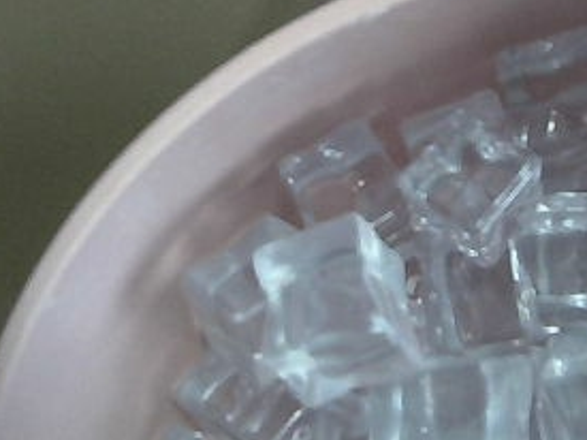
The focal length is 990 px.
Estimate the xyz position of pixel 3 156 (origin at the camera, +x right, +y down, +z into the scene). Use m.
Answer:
(-0.071, -0.016, 0.247)

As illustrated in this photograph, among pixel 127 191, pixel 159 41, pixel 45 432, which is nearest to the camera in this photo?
pixel 127 191

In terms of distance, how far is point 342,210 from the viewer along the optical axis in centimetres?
18.8

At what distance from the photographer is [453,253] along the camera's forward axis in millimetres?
177

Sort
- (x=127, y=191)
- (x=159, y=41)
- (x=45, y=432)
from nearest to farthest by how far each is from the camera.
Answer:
(x=127, y=191) → (x=45, y=432) → (x=159, y=41)

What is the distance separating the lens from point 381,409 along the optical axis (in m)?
0.17

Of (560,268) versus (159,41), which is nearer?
(560,268)

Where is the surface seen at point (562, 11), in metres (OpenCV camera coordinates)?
(0.043, -0.033, 0.154)

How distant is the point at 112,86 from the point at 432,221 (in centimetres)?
9.8

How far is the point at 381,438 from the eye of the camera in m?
0.18

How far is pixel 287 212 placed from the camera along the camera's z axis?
198 millimetres

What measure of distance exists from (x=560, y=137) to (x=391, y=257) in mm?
37

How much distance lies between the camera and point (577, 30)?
0.17 metres

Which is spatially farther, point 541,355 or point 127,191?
point 541,355

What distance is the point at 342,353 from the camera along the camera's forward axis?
0.17 metres

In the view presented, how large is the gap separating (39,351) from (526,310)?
0.272ft

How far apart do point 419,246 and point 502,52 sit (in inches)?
1.51

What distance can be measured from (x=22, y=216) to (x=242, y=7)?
76mm

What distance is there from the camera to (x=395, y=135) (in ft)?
0.62

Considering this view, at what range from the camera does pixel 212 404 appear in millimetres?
204

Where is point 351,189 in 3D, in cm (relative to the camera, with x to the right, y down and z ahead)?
(1.1, -0.6, 18.8)

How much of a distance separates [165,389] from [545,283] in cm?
8.1

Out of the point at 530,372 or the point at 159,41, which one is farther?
the point at 159,41
